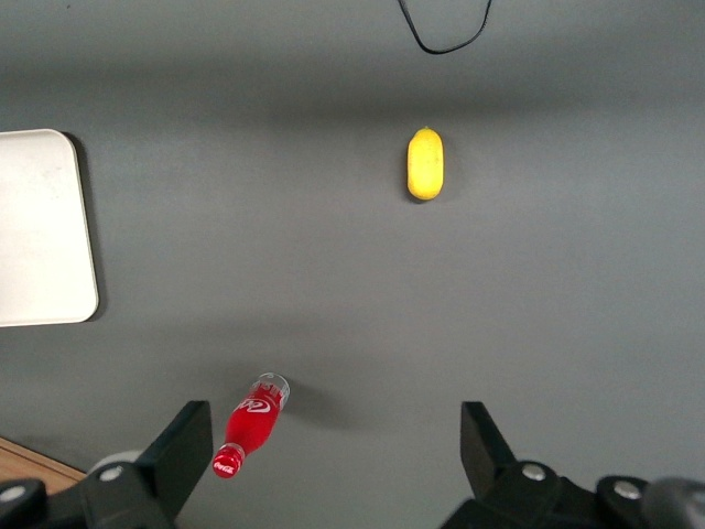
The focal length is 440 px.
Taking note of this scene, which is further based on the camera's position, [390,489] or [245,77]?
[390,489]

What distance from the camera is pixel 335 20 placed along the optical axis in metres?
0.541

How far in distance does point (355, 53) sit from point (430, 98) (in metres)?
0.109

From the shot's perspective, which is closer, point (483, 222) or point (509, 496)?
point (509, 496)

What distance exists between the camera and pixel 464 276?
58.0 centimetres

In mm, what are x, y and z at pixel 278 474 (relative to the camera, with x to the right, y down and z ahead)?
(-116, 305, 627)

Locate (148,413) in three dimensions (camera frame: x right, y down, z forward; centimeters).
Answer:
(-29.9, 21.6, 62.2)

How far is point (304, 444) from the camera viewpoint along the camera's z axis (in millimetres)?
620

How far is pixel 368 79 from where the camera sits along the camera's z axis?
0.551 m

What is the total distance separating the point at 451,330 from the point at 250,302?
0.275 m

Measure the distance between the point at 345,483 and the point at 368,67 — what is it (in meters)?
0.566

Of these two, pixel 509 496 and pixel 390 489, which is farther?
pixel 390 489

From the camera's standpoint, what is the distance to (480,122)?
1.822ft

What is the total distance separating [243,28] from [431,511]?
2.309 ft

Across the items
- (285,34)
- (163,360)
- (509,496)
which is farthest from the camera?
(163,360)

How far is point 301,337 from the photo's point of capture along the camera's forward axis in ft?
1.966

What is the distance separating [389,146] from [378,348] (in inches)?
10.66

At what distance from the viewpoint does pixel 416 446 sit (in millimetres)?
617

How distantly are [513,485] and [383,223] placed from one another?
486 mm

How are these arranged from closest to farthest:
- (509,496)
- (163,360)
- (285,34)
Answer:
(509,496) → (285,34) → (163,360)

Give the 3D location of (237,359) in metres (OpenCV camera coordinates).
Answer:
(-0.169, 0.137, 0.608)

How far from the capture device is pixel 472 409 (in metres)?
0.135

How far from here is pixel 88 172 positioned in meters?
0.578
